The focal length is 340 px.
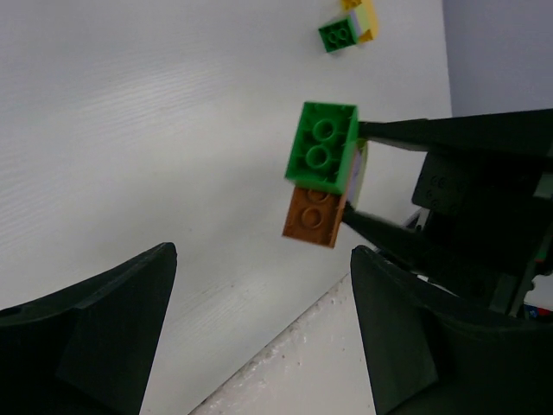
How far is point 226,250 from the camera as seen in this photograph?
1.246ft

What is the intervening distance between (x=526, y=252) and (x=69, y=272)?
0.321m

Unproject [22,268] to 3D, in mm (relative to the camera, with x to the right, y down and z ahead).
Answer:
(-198, 44, 263)

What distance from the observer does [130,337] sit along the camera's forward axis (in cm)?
10.4

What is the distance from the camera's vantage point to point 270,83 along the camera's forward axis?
15.14 inches

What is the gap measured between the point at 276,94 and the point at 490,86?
49.2 cm

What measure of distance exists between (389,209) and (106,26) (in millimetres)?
467

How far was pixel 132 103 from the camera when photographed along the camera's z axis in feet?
0.973

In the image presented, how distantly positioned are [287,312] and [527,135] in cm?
35.9

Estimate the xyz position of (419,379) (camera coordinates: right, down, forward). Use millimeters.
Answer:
(34, 39, 78)

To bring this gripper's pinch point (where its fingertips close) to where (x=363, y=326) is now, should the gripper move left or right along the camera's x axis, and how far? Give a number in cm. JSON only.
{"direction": "right", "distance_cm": 4.0}

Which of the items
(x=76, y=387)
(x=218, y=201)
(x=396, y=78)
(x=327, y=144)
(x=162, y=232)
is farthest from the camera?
(x=396, y=78)

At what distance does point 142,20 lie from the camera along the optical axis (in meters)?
0.292

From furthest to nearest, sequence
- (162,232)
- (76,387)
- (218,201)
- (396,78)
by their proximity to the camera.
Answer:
1. (396,78)
2. (218,201)
3. (162,232)
4. (76,387)

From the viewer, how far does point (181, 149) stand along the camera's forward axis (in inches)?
13.02

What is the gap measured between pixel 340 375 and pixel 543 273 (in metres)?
0.452

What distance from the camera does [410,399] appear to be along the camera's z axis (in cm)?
8.3

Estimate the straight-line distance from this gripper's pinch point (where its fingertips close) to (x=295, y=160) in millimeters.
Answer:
66

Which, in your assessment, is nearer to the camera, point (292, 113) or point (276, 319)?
point (292, 113)

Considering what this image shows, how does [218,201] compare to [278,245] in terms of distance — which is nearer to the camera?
[218,201]

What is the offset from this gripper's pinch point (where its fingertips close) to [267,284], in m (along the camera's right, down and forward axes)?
(-0.002, 0.072, 0.275)

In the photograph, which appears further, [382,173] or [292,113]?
[382,173]

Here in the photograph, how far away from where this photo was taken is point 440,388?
6.9cm

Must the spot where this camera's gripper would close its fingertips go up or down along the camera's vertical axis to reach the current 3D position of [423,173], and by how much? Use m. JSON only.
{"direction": "up", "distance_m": 0.045}

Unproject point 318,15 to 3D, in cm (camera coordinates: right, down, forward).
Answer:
(5.6, -24.5, 41.5)

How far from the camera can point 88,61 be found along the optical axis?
0.890ft

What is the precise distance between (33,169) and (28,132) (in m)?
0.027
